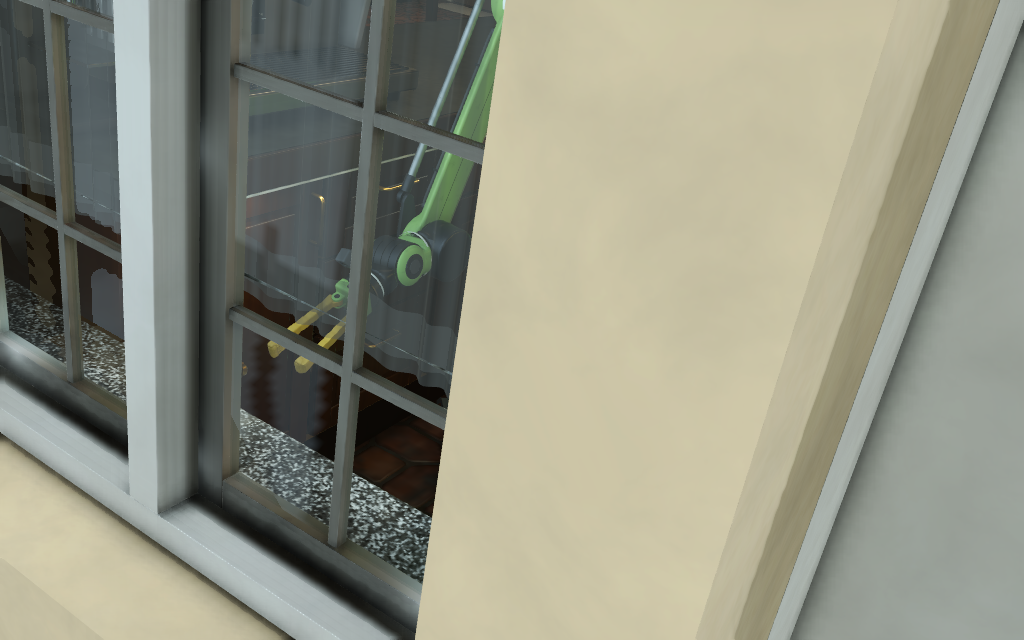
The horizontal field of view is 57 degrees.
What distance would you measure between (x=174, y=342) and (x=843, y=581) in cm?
93.2

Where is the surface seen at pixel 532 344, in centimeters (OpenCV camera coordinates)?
(1.4, 1.7, 66.6)

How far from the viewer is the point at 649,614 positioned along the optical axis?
0.680m

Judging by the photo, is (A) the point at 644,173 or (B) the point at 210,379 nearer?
(A) the point at 644,173

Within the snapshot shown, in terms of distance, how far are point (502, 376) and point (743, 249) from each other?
211 millimetres

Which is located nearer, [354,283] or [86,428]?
[354,283]

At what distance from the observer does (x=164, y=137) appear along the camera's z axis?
108.4 centimetres

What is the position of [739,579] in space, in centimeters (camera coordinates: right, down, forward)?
(17.6, 20.1, 73.8)

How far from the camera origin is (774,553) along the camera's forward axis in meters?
0.858

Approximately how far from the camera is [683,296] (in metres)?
0.589

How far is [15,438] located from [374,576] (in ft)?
2.183

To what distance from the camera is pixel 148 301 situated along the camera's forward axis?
116.5 cm

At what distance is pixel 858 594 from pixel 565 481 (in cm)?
75.8

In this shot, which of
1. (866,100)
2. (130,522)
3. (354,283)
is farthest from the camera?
(130,522)

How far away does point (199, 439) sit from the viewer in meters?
1.322

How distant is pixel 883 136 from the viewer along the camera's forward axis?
0.572m

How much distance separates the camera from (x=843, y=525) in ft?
4.092

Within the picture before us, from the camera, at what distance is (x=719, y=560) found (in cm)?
63.3

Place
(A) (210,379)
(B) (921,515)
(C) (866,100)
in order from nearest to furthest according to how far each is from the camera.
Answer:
1. (C) (866,100)
2. (B) (921,515)
3. (A) (210,379)

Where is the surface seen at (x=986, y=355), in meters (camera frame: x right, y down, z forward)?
(0.541, 0.041, 1.085)

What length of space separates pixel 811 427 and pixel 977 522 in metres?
0.525

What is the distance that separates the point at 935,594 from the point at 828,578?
0.134 metres
